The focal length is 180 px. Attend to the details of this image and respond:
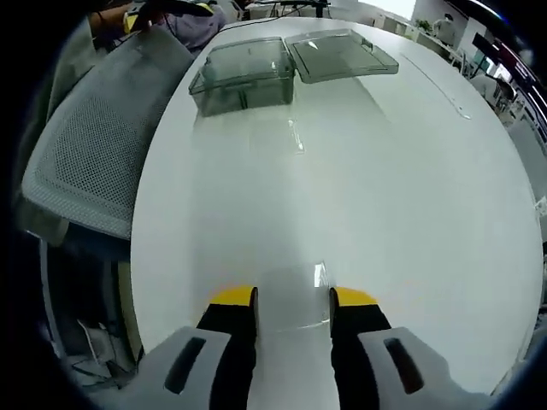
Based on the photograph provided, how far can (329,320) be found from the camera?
113 millimetres

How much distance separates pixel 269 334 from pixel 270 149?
0.16 meters

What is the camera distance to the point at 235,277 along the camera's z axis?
0.13 meters

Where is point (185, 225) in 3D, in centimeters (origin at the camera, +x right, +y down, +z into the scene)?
(-8.9, 1.6, 13.9)

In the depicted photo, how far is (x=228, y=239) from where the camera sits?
0.446 ft

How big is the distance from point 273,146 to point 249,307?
14.0 centimetres

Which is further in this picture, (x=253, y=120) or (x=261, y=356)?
(x=253, y=120)

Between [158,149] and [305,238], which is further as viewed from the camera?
[158,149]

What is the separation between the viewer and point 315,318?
0.375ft

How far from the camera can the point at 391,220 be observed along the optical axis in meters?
0.14

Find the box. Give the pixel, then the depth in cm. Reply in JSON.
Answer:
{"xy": [282, 64], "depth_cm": 17.7}

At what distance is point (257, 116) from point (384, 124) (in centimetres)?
15.2

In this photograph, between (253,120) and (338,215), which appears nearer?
(338,215)

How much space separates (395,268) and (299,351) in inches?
4.01

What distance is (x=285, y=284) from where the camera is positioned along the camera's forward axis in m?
0.12

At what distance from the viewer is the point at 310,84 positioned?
207mm

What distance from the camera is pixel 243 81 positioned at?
0.478ft

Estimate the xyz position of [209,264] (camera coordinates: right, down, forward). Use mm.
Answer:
(-62, 45, 129)

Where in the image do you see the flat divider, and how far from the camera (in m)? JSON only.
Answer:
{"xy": [295, 295], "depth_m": 0.121}
